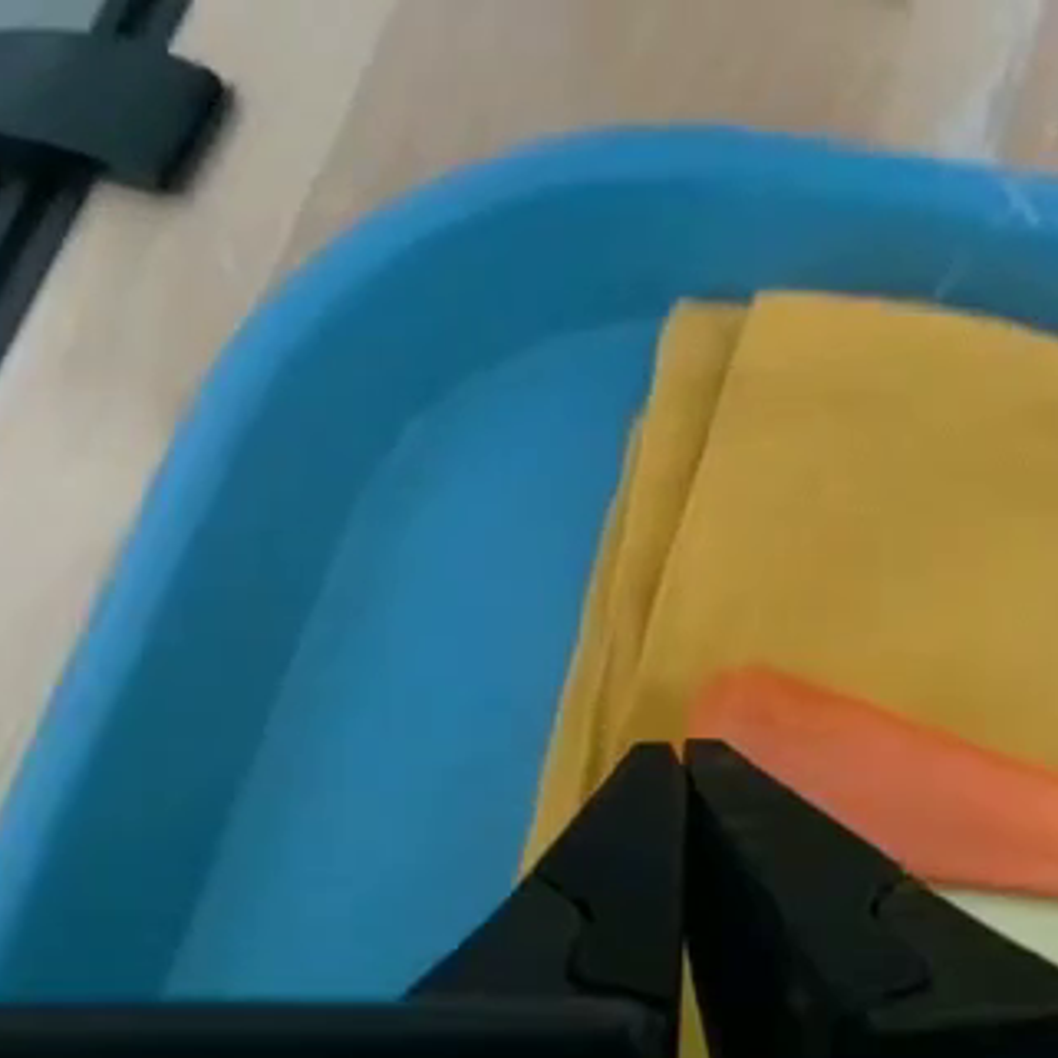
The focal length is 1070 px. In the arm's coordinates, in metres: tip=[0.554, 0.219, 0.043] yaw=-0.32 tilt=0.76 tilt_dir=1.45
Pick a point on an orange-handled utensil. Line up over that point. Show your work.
Orange-handled utensil: pixel (931, 809)
Spot straight below the gripper: (688, 818)
Offset right in the picture ~ 0.028 m
Offset up in the picture ~ 0.000 m
Picture right, in the arm's axes = (cos(yaw), sin(yaw)) = (cos(-0.32), sin(-0.32)) = (0.949, -0.315)
Picture up, in the arm's axes = (-sin(yaw), cos(yaw)) = (0.315, 0.949)
Move = offset right * picture right + offset up * picture up = 0.028 * (0.949, -0.315) + 0.000 * (0.315, 0.949) = (0.027, -0.009) m
Target = tip + move = (0.554, 0.219) + (0.027, -0.009) = (0.581, 0.210) m
Distance to move = sqrt(0.027**2 + (-0.009)**2) = 0.028 m
Lined up to begin with (within 0.02 m)? 0.028 >= 0.02, so no
